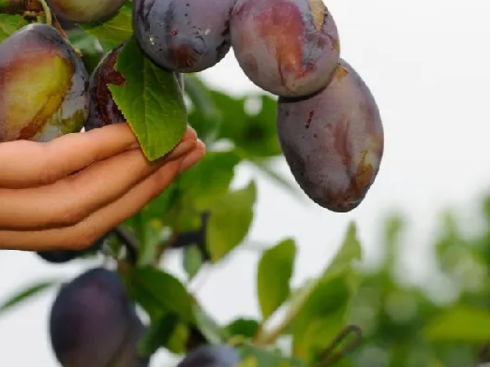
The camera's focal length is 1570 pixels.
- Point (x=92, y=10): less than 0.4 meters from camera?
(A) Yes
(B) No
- B
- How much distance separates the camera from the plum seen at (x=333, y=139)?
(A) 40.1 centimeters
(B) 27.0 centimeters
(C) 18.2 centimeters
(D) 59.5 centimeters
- D
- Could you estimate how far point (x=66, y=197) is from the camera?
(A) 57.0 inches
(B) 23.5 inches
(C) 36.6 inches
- B
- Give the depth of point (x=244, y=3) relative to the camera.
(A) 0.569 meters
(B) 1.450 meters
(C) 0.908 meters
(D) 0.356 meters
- A
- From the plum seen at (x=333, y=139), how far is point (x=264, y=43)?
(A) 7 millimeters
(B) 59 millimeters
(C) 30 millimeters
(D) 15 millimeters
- B
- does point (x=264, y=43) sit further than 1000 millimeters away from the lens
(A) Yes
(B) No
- B
